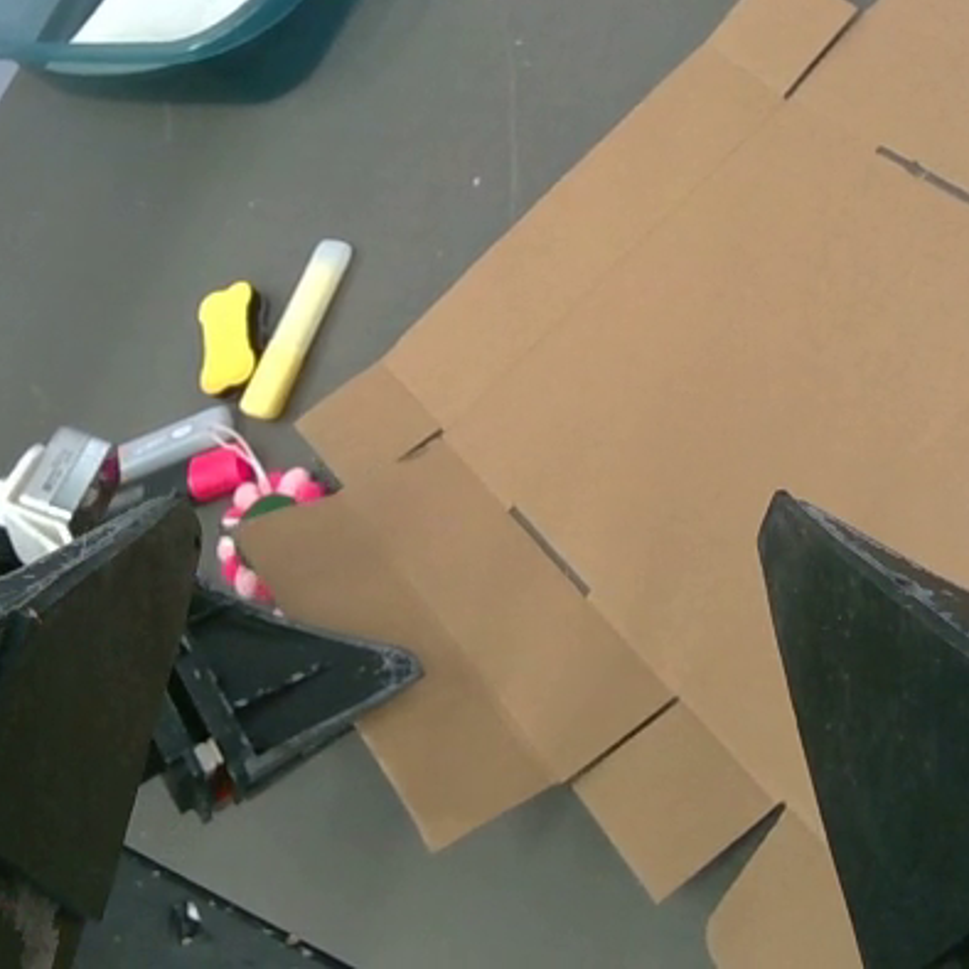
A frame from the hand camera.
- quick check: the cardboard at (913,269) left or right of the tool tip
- The cardboard at (913,269) lies to the gripper's right.
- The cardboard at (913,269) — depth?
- The cardboard at (913,269) appears at a camera distance of 443 millimetres.
